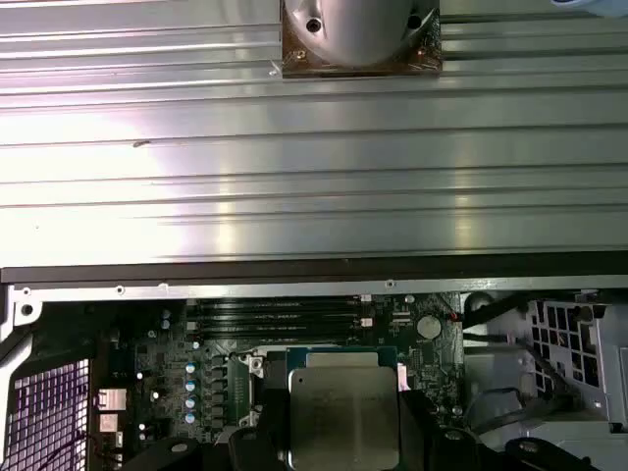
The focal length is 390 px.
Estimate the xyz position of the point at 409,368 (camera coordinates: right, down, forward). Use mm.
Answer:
(83, 109, 333)

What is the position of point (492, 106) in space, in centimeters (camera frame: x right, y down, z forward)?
(17.7, -13.3, 38.2)

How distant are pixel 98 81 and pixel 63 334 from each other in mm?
282

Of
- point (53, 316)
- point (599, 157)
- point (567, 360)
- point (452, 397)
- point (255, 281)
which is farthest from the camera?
point (599, 157)

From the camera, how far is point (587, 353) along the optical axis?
0.266 metres

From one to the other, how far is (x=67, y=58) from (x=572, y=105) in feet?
1.706

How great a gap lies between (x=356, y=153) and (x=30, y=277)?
0.930 ft

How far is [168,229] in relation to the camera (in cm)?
38.2

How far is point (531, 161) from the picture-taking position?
1.232ft

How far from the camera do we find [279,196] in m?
0.382

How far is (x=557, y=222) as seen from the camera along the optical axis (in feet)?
1.209

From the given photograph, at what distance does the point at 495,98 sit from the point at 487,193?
97 mm

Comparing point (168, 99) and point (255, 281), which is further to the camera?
point (168, 99)

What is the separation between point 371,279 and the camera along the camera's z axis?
0.193m

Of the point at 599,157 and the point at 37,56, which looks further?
the point at 37,56

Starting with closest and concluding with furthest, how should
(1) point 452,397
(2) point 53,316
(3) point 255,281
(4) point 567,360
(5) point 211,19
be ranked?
(3) point 255,281
(2) point 53,316
(4) point 567,360
(1) point 452,397
(5) point 211,19

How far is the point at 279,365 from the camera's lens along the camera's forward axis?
1.091 feet

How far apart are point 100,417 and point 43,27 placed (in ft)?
1.314

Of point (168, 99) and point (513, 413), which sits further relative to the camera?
point (168, 99)

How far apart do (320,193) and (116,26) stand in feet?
0.929

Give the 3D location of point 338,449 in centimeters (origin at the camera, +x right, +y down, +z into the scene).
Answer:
(0.9, 7.8, 14.4)

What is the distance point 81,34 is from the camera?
409 millimetres

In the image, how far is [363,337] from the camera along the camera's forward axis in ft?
1.101
